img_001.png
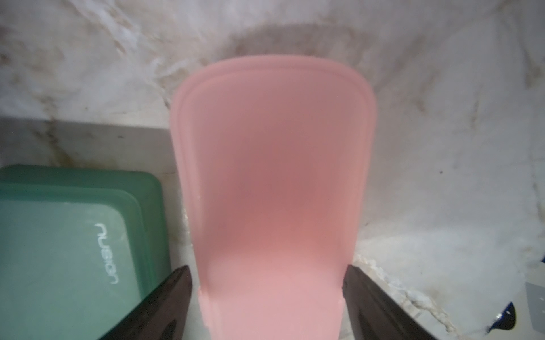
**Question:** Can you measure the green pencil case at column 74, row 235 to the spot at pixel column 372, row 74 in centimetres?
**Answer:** approx. 13.0 centimeters

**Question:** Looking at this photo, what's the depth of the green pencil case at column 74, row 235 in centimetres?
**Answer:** approx. 7.0 centimeters

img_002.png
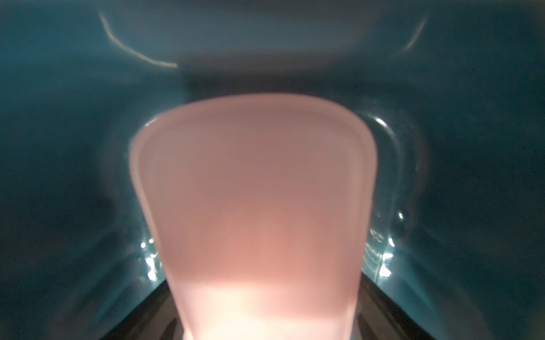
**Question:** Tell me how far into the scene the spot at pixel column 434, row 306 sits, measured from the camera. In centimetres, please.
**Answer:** approx. 8.4 centimeters

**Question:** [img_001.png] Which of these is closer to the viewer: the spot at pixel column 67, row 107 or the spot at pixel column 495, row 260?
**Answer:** the spot at pixel column 67, row 107

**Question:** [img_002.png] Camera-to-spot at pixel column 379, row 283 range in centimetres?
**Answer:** approx. 11.0 centimeters

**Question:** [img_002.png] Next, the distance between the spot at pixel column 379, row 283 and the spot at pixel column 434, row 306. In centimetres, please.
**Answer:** approx. 2.7 centimeters

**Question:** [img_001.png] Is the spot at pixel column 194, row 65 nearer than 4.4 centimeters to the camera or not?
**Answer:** no

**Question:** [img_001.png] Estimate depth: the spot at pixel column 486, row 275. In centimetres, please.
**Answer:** approx. 13.0 centimeters

